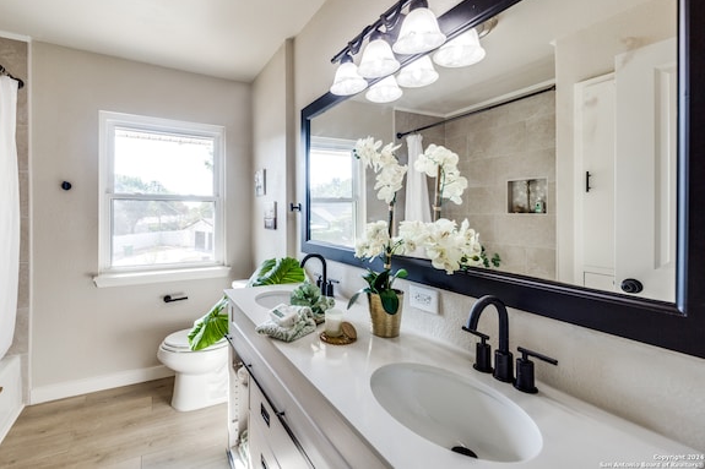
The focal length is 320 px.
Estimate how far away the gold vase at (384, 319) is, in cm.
109.1
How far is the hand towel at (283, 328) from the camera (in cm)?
109.6
